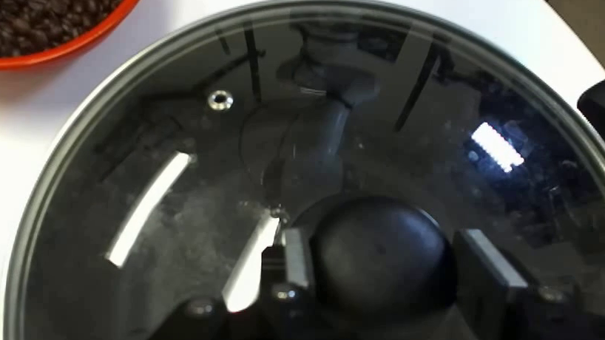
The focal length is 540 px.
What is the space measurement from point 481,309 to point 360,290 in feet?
0.11

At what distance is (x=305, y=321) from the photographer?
4.44 inches

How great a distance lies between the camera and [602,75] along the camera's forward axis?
37.7cm

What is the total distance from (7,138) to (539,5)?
35.8 cm

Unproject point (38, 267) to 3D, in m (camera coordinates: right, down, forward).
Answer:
(-0.096, 0.035, 0.192)

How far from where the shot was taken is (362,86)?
240 mm

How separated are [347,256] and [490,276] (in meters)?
0.04

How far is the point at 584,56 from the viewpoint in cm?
37.9

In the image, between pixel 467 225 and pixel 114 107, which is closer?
pixel 114 107

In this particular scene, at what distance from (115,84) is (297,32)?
0.08m

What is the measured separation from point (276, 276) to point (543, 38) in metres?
0.31

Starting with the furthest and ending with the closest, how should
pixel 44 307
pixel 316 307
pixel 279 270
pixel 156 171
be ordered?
pixel 156 171 → pixel 44 307 → pixel 279 270 → pixel 316 307

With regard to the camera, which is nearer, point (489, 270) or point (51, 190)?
point (489, 270)

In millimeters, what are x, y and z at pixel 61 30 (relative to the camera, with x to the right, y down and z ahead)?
(-138, -80, 311)

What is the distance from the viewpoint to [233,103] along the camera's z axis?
0.765 ft

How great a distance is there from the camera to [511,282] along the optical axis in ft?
0.44

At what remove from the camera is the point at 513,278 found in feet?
0.45

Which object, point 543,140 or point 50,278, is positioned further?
point 543,140

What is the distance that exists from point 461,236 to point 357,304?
3.9cm

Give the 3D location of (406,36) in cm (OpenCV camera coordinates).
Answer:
(4.4, -5.7, 23.7)

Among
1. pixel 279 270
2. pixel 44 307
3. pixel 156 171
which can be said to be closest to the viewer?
pixel 279 270

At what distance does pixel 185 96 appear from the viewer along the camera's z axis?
0.23 metres

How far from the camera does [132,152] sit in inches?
8.52
